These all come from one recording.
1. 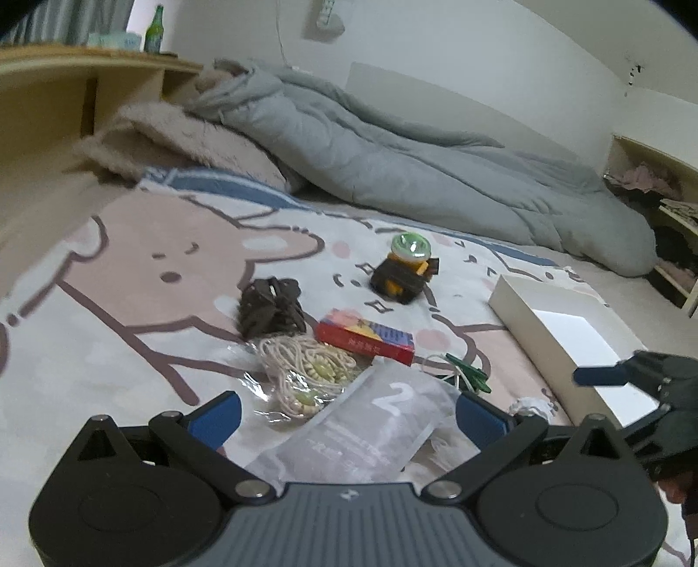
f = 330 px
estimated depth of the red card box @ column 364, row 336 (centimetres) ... 29
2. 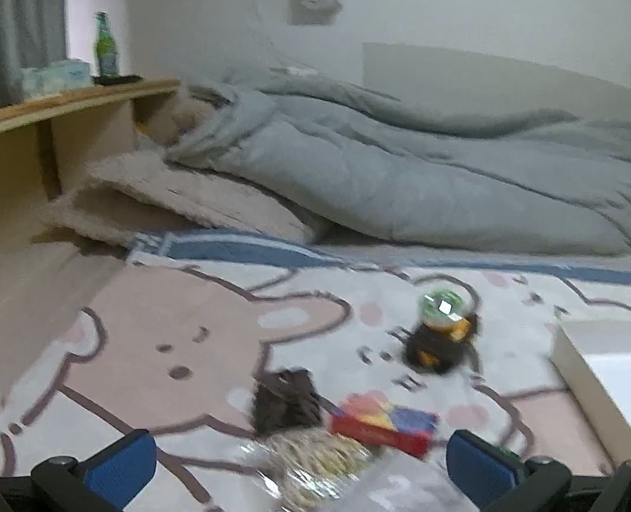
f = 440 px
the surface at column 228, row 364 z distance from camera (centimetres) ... 47
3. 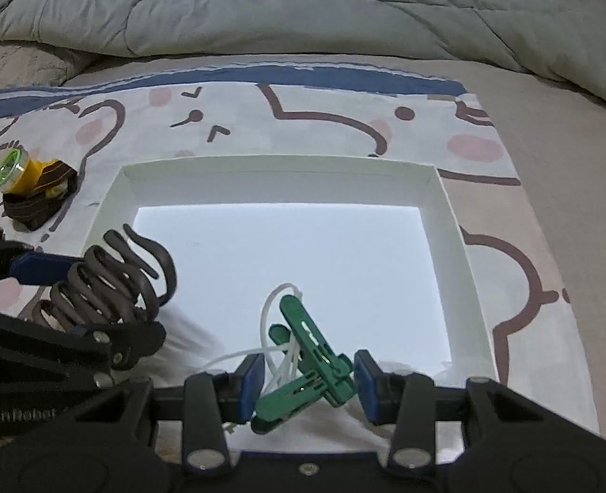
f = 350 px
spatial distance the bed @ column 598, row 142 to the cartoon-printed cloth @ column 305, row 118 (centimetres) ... 51
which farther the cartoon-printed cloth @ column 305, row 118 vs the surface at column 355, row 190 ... cartoon-printed cloth @ column 305, row 118
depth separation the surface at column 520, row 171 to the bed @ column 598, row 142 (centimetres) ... 6
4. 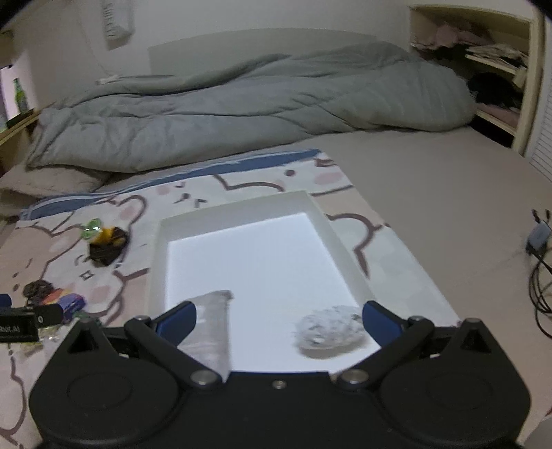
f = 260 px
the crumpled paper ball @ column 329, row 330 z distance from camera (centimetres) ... 26
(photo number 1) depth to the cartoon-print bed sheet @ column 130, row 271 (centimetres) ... 30
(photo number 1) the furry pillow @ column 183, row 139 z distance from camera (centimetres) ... 49
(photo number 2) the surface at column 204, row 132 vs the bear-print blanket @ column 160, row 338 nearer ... bear-print blanket @ column 160, row 338
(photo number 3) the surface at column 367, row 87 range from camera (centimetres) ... 43
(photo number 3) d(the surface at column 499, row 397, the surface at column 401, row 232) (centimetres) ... 23
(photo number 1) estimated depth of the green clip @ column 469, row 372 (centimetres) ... 29
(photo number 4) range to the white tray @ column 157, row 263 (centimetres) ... 36
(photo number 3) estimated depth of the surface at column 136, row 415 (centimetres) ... 6
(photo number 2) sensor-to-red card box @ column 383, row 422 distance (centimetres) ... 35
